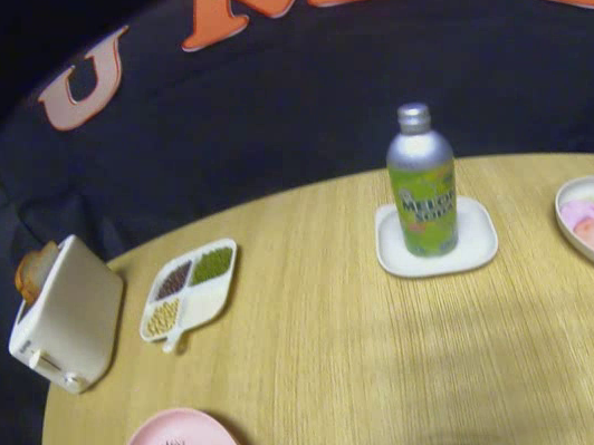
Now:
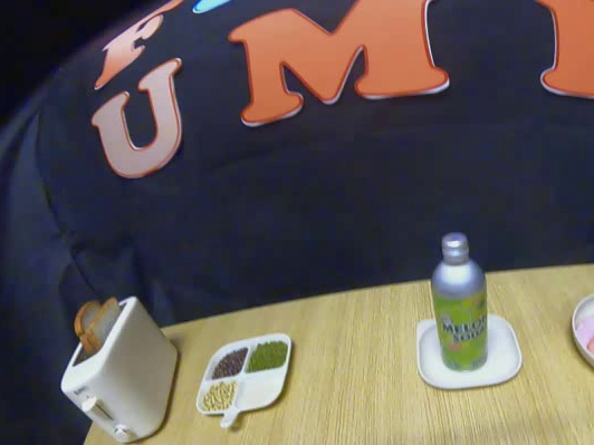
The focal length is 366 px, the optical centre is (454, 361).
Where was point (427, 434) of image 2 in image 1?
[390, 332]
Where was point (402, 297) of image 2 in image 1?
[359, 186]
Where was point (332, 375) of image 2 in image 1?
[280, 275]
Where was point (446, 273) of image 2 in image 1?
[403, 145]
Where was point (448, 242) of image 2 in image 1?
[405, 111]
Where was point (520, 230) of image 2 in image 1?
[492, 113]
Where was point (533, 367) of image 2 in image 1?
[511, 252]
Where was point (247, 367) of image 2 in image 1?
[190, 281]
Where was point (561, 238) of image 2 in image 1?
[538, 123]
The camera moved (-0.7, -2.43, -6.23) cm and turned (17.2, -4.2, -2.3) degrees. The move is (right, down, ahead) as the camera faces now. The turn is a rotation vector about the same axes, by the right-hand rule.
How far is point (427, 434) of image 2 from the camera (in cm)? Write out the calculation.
Same point in image 1: (390, 332)
Lens distortion: too large to triangulate
Estimated depth: about 41.4 cm
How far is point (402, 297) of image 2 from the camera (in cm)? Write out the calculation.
Same point in image 1: (359, 186)
Lens distortion: too large to triangulate
Estimated depth: about 62.8 cm
